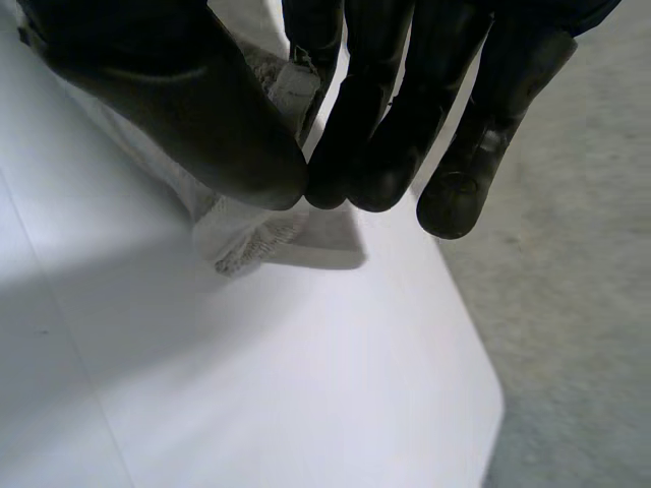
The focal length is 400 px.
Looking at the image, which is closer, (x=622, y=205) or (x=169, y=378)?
(x=169, y=378)

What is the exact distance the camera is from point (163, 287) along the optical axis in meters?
0.26

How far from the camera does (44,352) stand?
0.660 feet

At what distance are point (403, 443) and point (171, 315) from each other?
276mm

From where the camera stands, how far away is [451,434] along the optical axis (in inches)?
18.81

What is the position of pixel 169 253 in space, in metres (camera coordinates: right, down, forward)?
(-0.104, 0.009, 0.274)

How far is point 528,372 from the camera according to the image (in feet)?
2.04

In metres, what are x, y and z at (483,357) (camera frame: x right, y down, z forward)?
(0.259, 0.187, 0.639)

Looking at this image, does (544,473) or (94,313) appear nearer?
(94,313)

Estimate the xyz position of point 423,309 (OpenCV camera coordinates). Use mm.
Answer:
(136, 92, 537)

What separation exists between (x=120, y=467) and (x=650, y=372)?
0.64m

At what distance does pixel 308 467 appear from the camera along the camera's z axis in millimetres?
301

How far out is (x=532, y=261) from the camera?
23.02 inches

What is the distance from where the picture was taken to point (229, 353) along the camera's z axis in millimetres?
282

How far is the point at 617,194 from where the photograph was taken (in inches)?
20.14

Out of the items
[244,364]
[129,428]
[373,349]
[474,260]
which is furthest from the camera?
[474,260]

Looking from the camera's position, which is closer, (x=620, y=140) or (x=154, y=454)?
(x=154, y=454)

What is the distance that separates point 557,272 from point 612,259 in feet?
0.22

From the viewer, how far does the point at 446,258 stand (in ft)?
2.15

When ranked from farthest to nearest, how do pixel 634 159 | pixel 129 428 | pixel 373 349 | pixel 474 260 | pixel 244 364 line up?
1. pixel 474 260
2. pixel 634 159
3. pixel 373 349
4. pixel 244 364
5. pixel 129 428

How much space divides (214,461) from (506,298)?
1.678ft

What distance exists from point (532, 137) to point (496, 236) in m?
0.15

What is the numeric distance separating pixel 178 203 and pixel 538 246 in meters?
0.51
